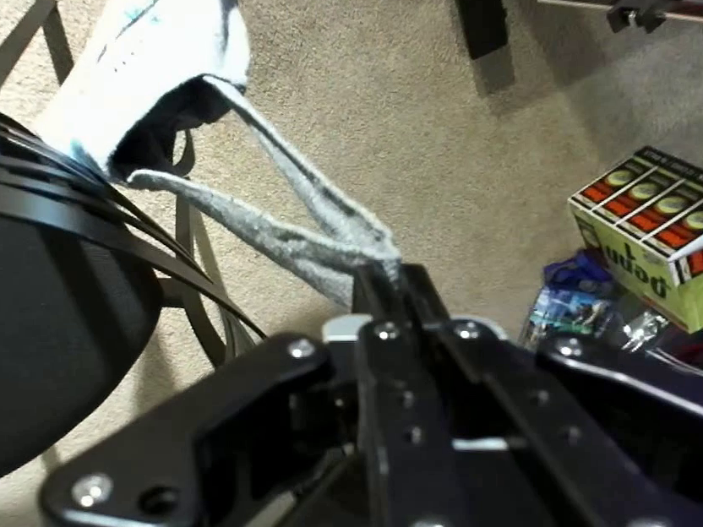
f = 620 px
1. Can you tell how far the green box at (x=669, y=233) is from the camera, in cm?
134.5 centimetres or so.
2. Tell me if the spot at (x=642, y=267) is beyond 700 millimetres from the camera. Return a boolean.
true
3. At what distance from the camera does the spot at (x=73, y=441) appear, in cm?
Roughly 139.5 centimetres from the viewpoint.
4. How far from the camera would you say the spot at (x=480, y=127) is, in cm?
137.5 centimetres, roughly.
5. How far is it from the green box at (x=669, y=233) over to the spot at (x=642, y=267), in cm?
Approximately 11.0 centimetres.
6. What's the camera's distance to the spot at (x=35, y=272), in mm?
685 millimetres, roughly.
